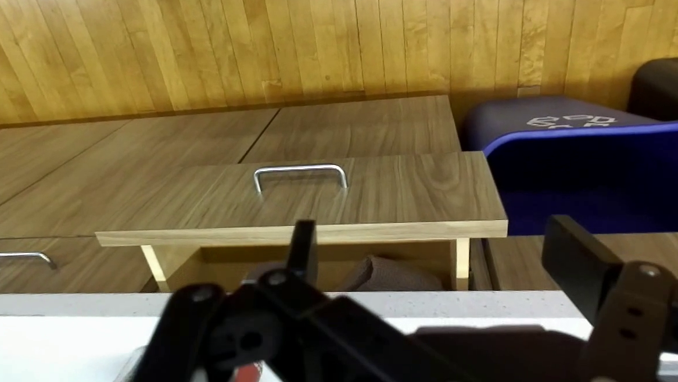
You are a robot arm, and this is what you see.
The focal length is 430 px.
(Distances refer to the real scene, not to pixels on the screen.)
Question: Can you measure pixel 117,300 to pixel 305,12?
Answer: about 849mm

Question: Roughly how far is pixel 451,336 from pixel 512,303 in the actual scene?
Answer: about 327mm

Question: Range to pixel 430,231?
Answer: about 407mm

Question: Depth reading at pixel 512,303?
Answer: about 386mm

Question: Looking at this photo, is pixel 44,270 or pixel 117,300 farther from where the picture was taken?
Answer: pixel 44,270

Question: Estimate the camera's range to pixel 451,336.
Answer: about 96mm

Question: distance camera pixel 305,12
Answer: about 1076mm

